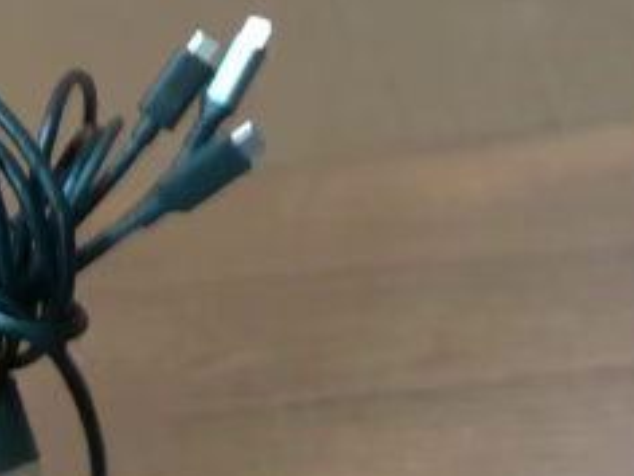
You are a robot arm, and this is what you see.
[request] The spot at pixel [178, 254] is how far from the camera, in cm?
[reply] ~79.0 cm
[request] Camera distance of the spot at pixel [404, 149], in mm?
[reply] ~799 mm
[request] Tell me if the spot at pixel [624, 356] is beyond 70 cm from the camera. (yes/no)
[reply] No
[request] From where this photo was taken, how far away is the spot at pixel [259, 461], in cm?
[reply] ~55.0 cm
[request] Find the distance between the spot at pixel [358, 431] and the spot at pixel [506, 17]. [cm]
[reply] ~34.9 cm
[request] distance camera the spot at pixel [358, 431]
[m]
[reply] ~0.540 m
